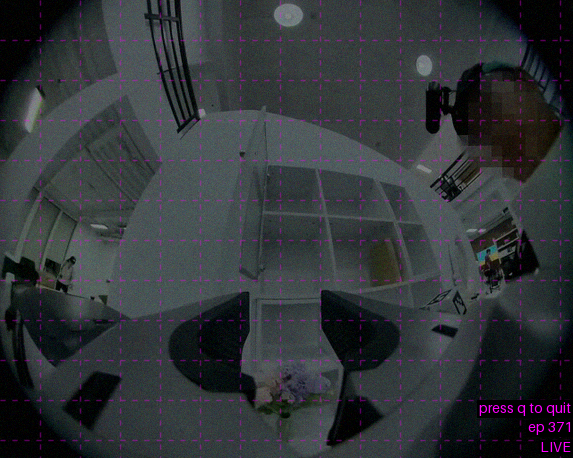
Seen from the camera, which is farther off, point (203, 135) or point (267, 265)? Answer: Point (203, 135).
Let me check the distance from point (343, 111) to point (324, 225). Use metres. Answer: 3.91 m.
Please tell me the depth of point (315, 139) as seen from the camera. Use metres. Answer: 1.42 m.
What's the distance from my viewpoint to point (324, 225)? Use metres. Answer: 0.59 m.
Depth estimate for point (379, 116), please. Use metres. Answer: 2.57 m.
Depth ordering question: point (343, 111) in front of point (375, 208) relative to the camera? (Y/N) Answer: N.
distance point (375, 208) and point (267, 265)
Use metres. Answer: 0.74 m.
